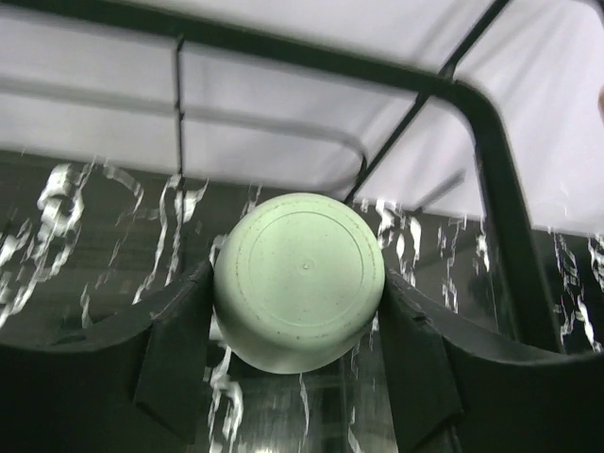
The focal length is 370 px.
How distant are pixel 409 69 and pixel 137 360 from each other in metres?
0.124

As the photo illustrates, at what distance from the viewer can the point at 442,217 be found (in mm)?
308

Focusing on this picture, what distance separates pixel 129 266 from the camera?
23.0 cm

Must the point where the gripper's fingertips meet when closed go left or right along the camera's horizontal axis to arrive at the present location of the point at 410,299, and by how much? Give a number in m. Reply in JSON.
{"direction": "right", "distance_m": 0.034}

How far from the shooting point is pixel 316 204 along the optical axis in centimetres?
12.5

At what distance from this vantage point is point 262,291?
0.111 metres

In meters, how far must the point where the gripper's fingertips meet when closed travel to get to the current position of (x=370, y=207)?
0.158

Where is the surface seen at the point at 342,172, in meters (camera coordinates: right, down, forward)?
(0.026, -0.039, 0.251)

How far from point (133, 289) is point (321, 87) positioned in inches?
6.41

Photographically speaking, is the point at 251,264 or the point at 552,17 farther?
the point at 552,17

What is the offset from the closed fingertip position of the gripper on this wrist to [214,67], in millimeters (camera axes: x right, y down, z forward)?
(-38, -93, 17)

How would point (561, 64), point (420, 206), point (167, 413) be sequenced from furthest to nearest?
1. point (420, 206)
2. point (561, 64)
3. point (167, 413)

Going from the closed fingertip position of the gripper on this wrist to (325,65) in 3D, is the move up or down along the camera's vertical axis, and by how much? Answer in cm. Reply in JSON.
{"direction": "up", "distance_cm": 7.7}

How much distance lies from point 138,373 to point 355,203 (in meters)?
0.235

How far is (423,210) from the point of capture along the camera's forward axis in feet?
0.998

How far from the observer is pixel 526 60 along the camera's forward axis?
0.513ft

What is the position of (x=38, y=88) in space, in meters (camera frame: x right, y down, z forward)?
(-0.133, -0.071, 0.182)

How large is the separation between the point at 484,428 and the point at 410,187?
0.220 meters

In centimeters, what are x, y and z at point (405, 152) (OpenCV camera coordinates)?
(6.3, -4.8, 22.6)

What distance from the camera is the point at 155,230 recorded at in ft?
0.795

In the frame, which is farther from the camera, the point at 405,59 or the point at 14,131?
the point at 14,131

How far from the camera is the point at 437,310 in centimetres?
10.1

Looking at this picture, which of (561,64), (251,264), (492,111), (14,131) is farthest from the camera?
(14,131)

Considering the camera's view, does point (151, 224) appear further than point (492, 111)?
Yes

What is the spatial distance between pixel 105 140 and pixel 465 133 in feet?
0.705

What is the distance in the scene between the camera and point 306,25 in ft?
0.464

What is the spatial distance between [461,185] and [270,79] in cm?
16.4
